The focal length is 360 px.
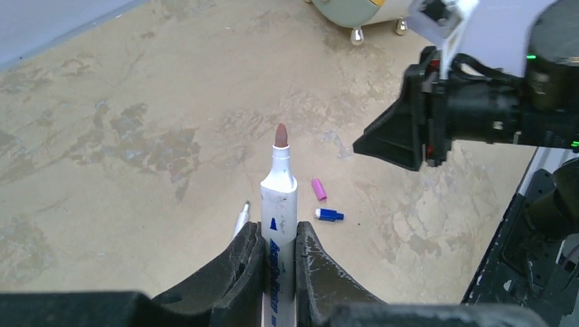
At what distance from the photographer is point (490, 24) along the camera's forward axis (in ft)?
2.204

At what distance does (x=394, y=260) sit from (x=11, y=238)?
465mm

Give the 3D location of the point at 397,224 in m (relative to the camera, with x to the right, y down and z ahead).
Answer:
(0.152, 0.086, 0.495)

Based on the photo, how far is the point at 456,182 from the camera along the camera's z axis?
1.794ft

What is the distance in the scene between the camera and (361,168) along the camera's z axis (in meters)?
0.534

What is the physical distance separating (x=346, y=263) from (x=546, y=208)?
29.3cm

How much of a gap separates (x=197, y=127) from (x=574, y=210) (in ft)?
1.671

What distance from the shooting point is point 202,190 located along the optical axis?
47.8cm

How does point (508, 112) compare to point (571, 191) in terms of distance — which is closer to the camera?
point (508, 112)

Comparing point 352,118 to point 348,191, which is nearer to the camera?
point 348,191

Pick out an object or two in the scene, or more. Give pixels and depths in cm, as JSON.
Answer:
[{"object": "held pen", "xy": [279, 209], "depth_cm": 11.6}]

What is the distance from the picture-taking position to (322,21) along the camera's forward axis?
27.57 inches

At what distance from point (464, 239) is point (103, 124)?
1.764ft

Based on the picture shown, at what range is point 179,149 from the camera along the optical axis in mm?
505

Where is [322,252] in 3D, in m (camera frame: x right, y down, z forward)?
(0.010, 0.027, 0.106)

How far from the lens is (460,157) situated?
574 millimetres

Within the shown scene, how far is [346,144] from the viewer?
553mm
